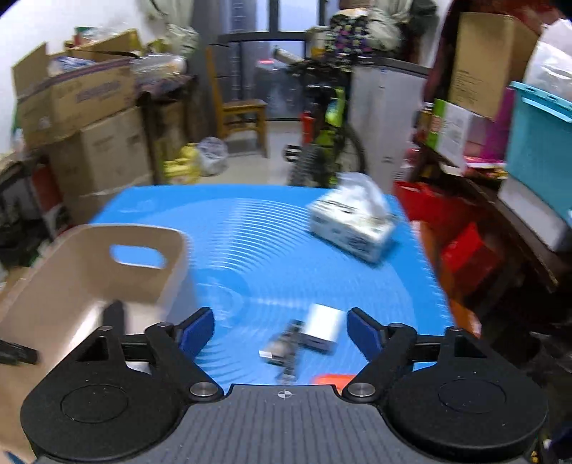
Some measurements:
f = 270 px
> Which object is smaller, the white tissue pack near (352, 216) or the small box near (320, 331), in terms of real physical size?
small box
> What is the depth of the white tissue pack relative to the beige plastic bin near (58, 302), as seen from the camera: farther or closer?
farther
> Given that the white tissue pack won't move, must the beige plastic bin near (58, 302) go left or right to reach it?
right
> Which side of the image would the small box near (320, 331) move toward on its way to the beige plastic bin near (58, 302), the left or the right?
left
